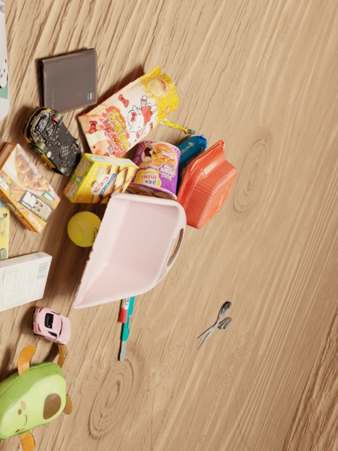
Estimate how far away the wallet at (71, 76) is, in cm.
94.9
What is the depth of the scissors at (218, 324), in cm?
169.3
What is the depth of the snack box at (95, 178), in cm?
105.1
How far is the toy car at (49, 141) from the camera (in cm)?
94.5
